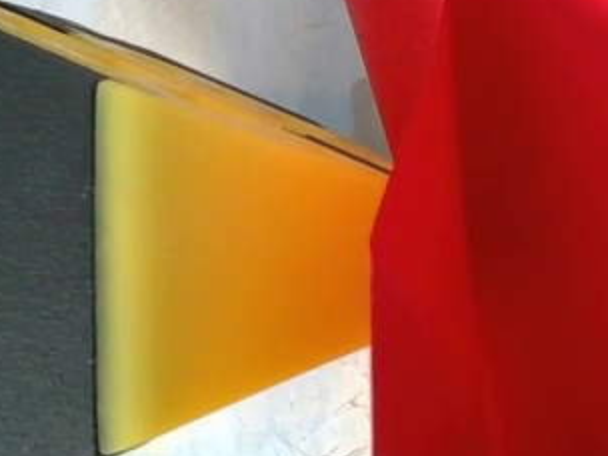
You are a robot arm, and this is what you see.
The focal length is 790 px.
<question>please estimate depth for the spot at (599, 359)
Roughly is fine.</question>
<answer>Roughly 8 centimetres.</answer>
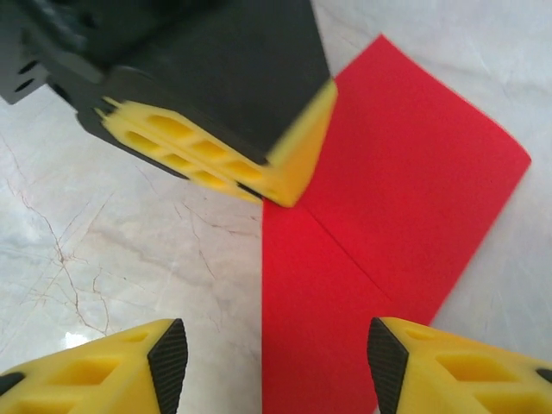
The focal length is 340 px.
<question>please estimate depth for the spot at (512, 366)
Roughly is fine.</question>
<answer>Roughly 6 centimetres.</answer>
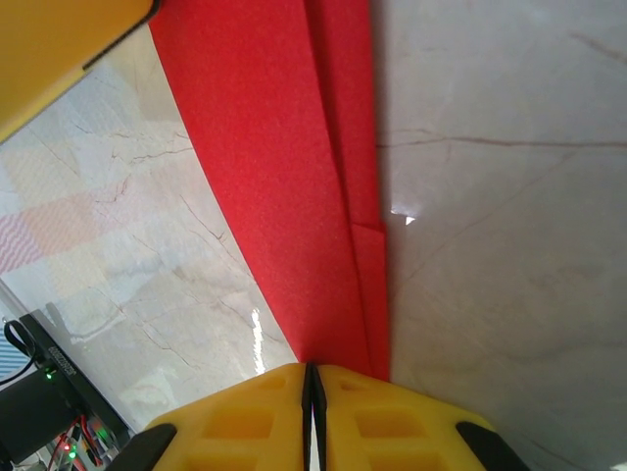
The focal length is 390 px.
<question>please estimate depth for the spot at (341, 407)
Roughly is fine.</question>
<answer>Roughly 7 centimetres.</answer>
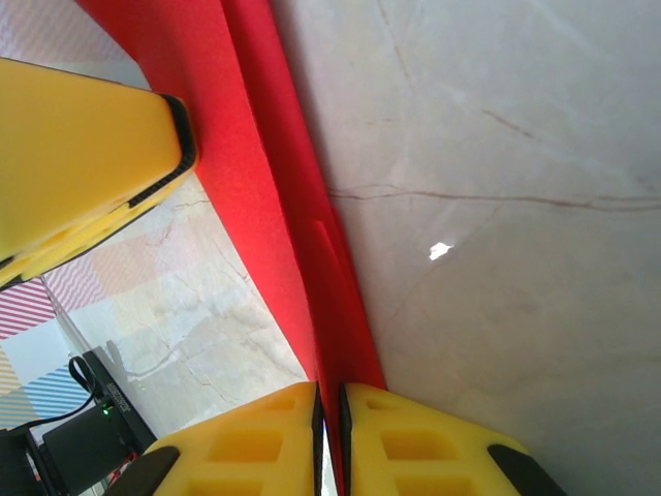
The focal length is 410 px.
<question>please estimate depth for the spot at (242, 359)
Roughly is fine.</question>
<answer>Roughly 14 centimetres.</answer>
